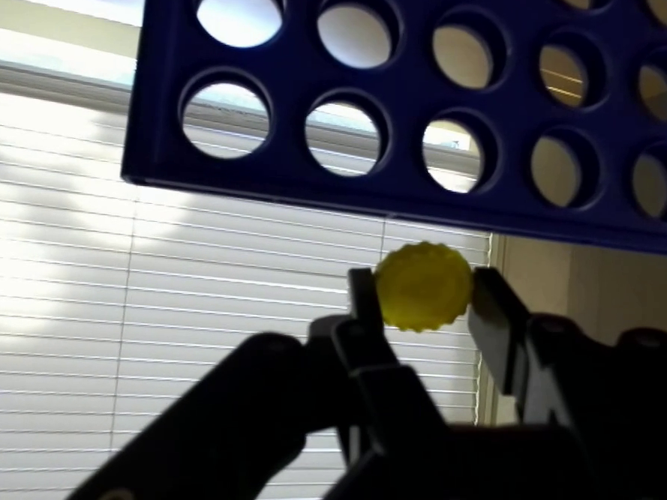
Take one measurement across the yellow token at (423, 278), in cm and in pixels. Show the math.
True span ≈ 2.5 cm
Edge pixels: (417, 243), (432, 329)
Span in the image = √((432 - 417)² + (329 - 243)²) = 87 px
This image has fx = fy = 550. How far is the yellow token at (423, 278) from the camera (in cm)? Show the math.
Depth = focal length · true span / span in the image = 550 · 2.5 / 87 = 15.8 cm
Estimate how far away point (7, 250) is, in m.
0.630
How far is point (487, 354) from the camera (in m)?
0.154
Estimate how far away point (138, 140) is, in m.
0.148
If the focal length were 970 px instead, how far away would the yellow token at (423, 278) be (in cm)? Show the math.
Depth = focal length · true span / span in the image = 970 · 2.5 / 87 = 27.9 cm
